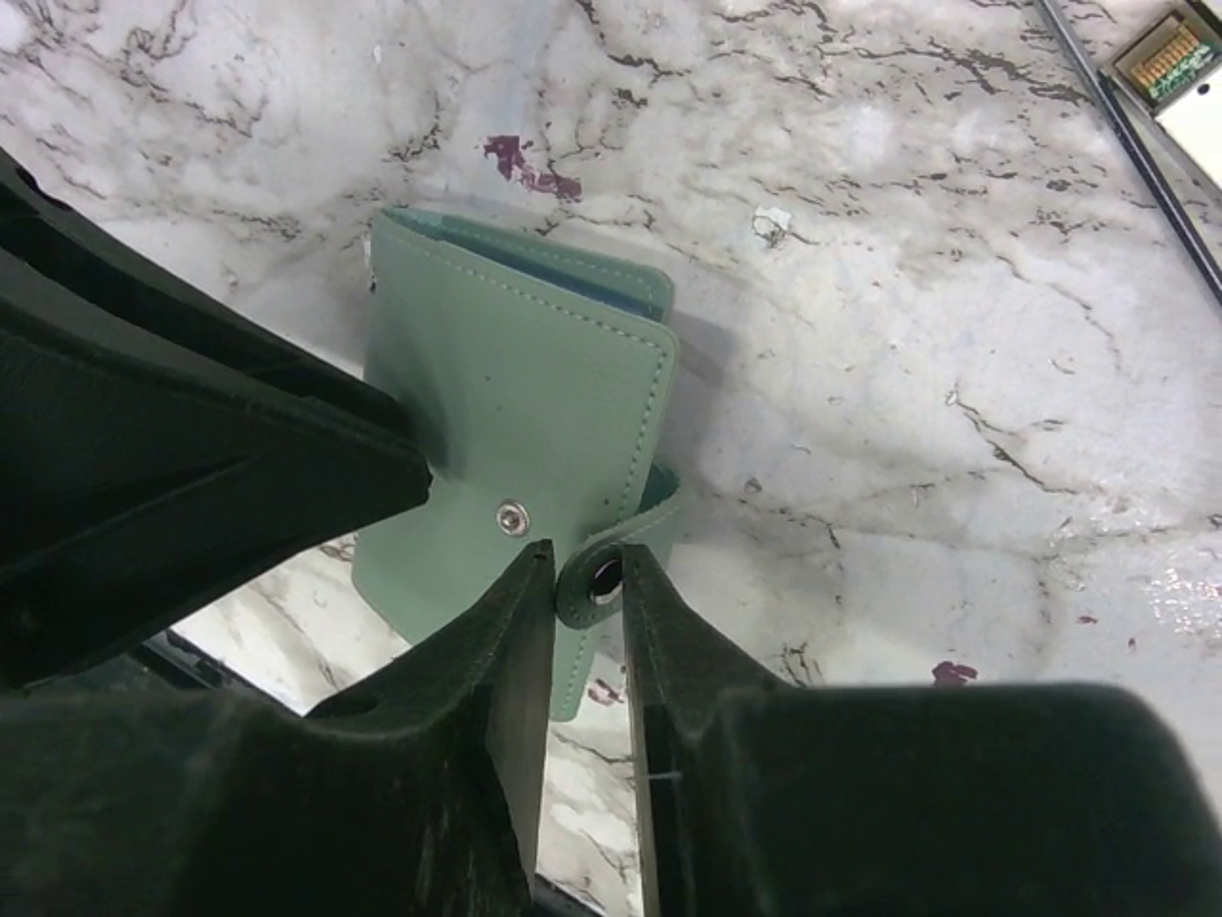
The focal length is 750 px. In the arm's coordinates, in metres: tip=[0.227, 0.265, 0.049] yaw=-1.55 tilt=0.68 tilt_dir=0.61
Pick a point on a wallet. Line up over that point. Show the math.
Wallet: at (524, 348)
Where the gripper would land: (587, 562)
Gap right in the image ~ -0.016 m
Gap up in the image ~ 0.040 m
Image right, in the arm's axes = (cos(yaw), sin(yaw)) = (cos(-1.55), sin(-1.55)) = (0.021, -1.000)
Image up, in the arm's axes = (-sin(yaw), cos(yaw)) = (1.000, 0.021)
Move = gap right * image right + gap up * image up = -0.016 * (0.021, -1.000) + 0.040 * (1.000, 0.021) = (0.040, 0.017) m
Target = tip + move = (0.227, 0.265) + (0.040, 0.017) = (0.267, 0.282) m
Distance to move = sqrt(0.040**2 + 0.017**2) = 0.043 m
Lined up before the move (within 0.02 m)? 0.043 >= 0.02, so no
